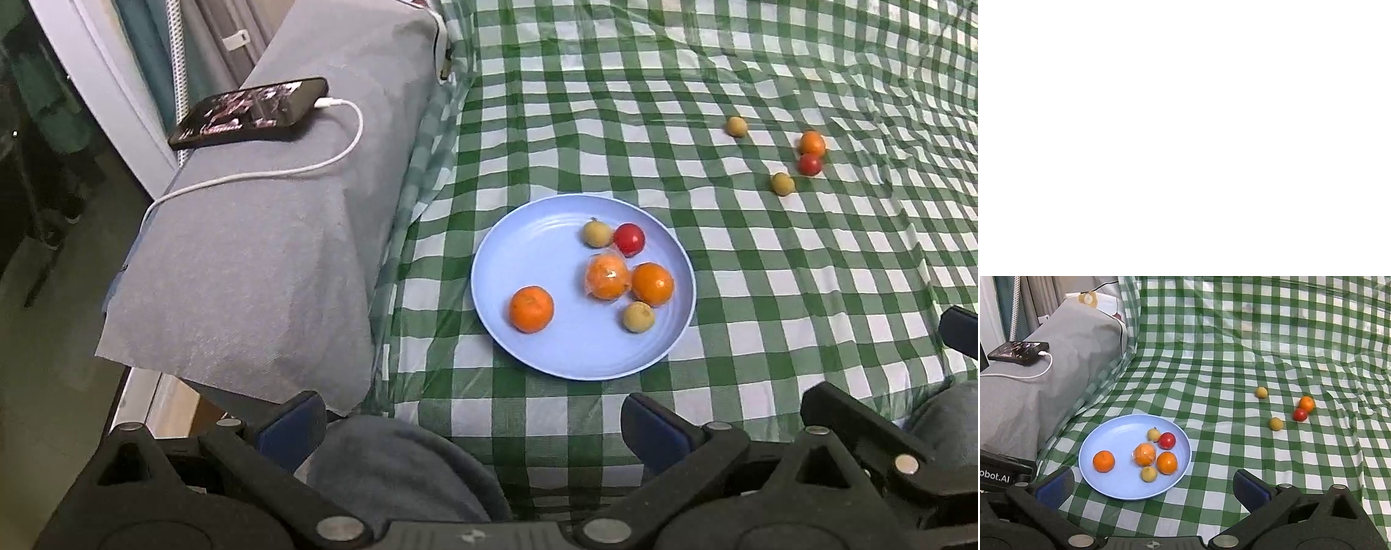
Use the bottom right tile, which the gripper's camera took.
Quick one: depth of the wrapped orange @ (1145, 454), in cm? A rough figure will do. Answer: Approximately 40 cm.
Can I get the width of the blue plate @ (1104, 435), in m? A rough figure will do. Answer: The blue plate @ (1104, 435): about 0.20 m.
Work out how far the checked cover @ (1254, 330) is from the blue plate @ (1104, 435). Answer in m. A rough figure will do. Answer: 0.54 m or so.
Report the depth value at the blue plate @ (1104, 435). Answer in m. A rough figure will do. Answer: The camera is 0.47 m from the blue plate @ (1104, 435).
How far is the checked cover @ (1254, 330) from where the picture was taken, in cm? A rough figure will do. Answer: It's roughly 68 cm from the lens.
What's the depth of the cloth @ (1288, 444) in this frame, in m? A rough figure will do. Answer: 0.43 m, roughly.
